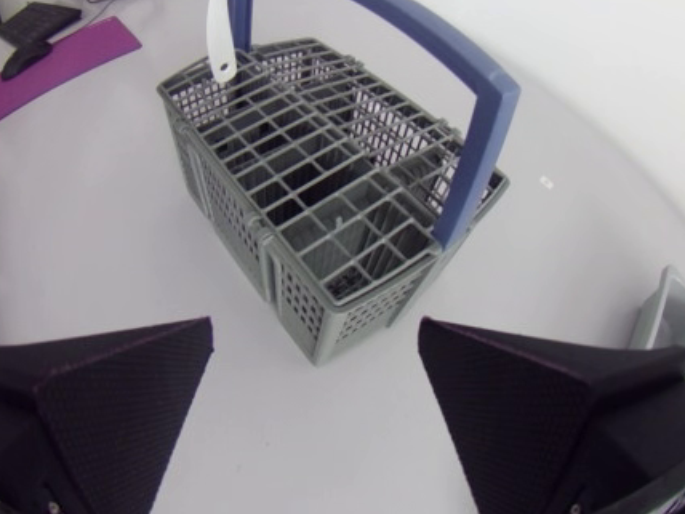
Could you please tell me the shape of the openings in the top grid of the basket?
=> Mostly rectangular.
What is the distance between the camera and the white utensil seen at column 218, row 28 in inches?
=> About 7.7 in from the camera.
From the camera's point of view, which is nearer: point column 133, row 439 or point column 424, row 229?
=> Pretty sure it's point column 133, row 439.
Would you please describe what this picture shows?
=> A gray plastic cutlery basket with a blue handle and a white utensil in it stands on a light surface, with two dark gripper fingers in the foreground.
From the camera, how far is point column 364, row 444 in inches?
=> It's about 9.2 in away.
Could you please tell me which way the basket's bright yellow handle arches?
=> The handle is actually blue, and it arches over the top.
